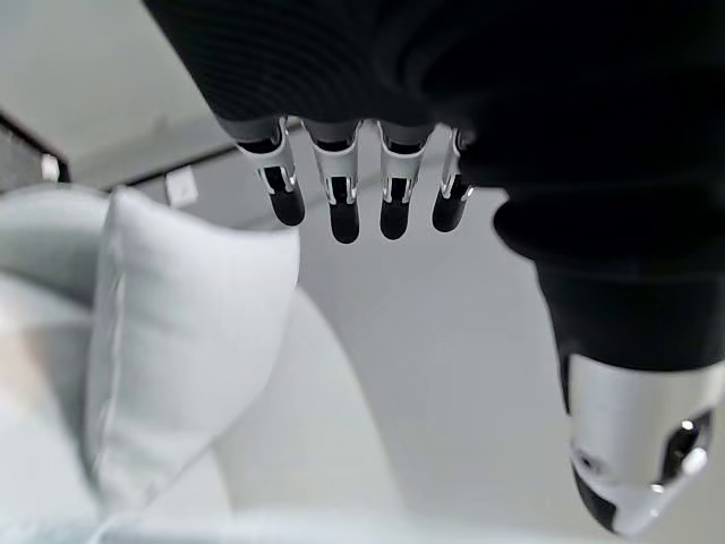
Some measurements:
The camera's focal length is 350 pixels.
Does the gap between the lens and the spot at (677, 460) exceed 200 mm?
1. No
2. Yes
1
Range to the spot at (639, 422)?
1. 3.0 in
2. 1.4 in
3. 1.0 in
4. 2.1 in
1
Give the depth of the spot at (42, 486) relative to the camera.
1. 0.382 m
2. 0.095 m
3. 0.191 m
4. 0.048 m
3
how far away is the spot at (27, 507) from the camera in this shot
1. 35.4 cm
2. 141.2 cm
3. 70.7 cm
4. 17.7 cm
4
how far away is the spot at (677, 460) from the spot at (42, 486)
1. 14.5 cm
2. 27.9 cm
2
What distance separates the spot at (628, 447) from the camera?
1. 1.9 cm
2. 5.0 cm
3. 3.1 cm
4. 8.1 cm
4
